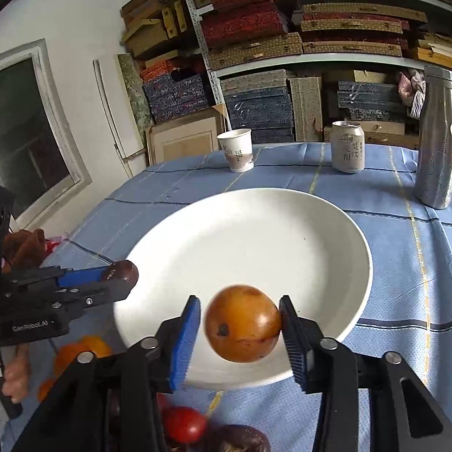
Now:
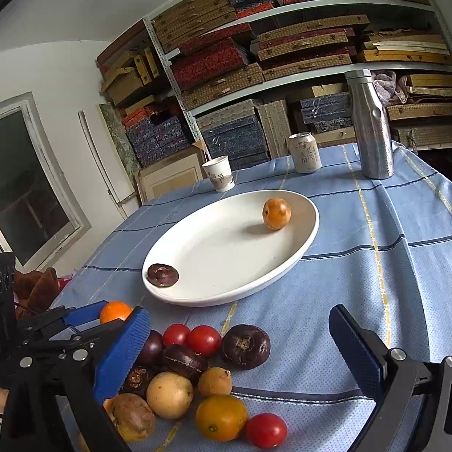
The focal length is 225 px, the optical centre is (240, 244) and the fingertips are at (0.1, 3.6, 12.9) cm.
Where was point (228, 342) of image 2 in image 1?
[216, 449]
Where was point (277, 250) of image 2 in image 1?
[306, 285]
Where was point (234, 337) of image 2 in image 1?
[225, 443]
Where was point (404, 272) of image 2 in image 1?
[451, 372]
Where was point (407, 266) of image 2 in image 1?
out of view
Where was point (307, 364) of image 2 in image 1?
out of view
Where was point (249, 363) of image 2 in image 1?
out of view
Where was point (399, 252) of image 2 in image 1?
out of view
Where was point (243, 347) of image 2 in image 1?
out of view
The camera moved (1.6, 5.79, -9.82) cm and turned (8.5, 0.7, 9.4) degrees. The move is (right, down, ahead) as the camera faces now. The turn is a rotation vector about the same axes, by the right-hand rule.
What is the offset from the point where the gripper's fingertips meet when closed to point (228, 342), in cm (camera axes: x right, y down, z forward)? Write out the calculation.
Same point in image 1: (216, 449)
Lens distortion: too large to triangulate
Depth: about 17.5 cm
Right of the camera: about -1.0 cm
Down from the camera: about 8.2 cm
From the fingertips = (right, down, depth) - fingertips = (-1.0, 8.2, 17.5) - (0.1, 3.6, 12.9) = (-1.1, 4.6, 4.6) cm
Between the fingers? no
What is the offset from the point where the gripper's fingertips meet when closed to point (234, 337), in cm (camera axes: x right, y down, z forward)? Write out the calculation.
Same point in image 1: (225, 443)
Lens distortion: too large to triangulate
Depth: about 17.7 cm
Right of the camera: about -0.5 cm
Down from the camera: about 7.8 cm
From the fingertips = (right, down, depth) - fingertips = (-0.5, 7.8, 17.7) - (0.1, 3.6, 12.9) = (-0.6, 4.2, 4.8) cm
Between the fingers? no
